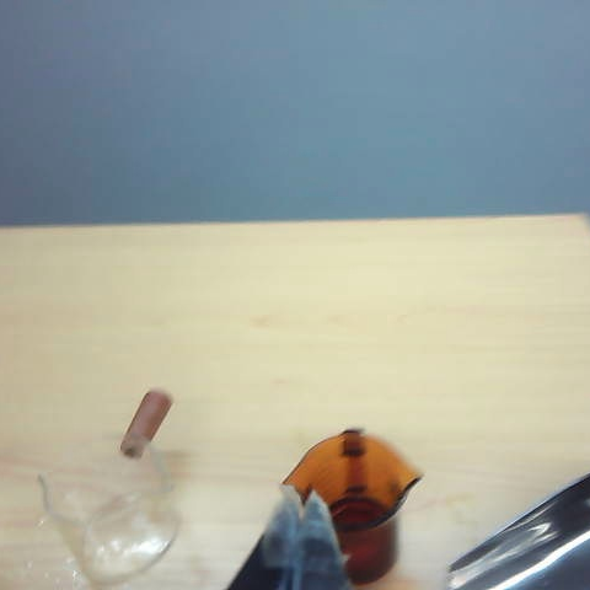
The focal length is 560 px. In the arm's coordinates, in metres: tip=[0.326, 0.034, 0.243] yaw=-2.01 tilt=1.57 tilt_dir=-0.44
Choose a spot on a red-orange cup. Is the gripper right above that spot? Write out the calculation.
Red-orange cup: pixel (354, 498)
Spot straight below the gripper: below the image
Gap right in the image ≈ -0.005 m
Gap up in the image ≈ 0.158 m
Image right, in the arm's axes = (cos(yaw), sin(yaw)) = (cos(-2.01), sin(-2.01)) = (-0.425, -0.905)
Image up, in the arm's axes = (-sin(yaw), cos(yaw)) = (0.905, -0.425)
Move = gap right · image right + gap up · image up = -0.005 · (-0.425, -0.905) + 0.158 · (0.905, -0.425) = (0.145, -0.063) m
Goal = tip + move = (0.326, 0.034) + (0.145, -0.063) = (0.471, -0.029) m
Length of the move = √(0.145² + (-0.063)²) = 0.158 m
Lined up (within 0.02 m)? 0.158 ≥ 0.02, so no
